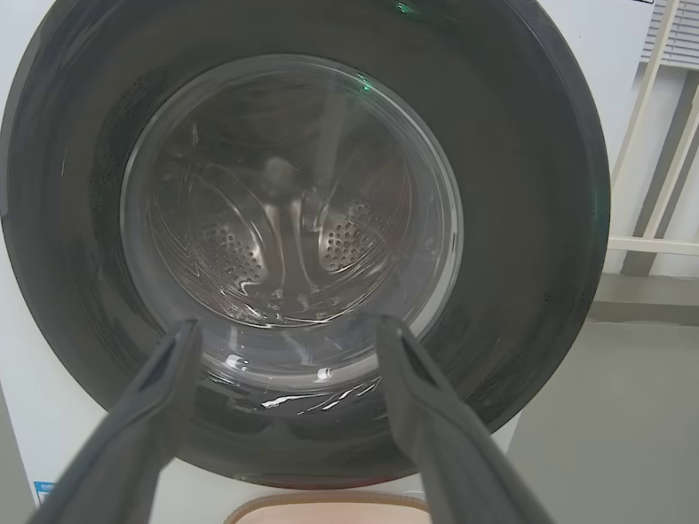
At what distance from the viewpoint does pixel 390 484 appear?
0.54 metres

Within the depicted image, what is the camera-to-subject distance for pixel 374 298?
0.46 m

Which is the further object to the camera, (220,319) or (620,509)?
(620,509)

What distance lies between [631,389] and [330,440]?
3.066ft

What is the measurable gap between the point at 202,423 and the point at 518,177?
361mm

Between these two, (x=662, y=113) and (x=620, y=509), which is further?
(x=662, y=113)

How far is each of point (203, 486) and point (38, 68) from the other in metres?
0.47

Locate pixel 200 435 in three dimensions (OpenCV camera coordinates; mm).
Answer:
(-148, 174, 417)

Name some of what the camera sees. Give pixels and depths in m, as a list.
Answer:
- steel drum (288,218): 0.429 m

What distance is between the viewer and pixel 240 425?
0.42 m

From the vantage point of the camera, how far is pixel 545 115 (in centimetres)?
33.6

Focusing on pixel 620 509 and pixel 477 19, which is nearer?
pixel 477 19

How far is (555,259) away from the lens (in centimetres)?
37.7

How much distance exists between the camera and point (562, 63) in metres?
0.32

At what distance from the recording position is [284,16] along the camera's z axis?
30.6cm

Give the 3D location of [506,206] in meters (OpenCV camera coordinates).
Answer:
(0.127, -0.045, 0.375)

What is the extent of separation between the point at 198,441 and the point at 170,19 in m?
0.38

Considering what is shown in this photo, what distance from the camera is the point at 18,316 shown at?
0.38 m
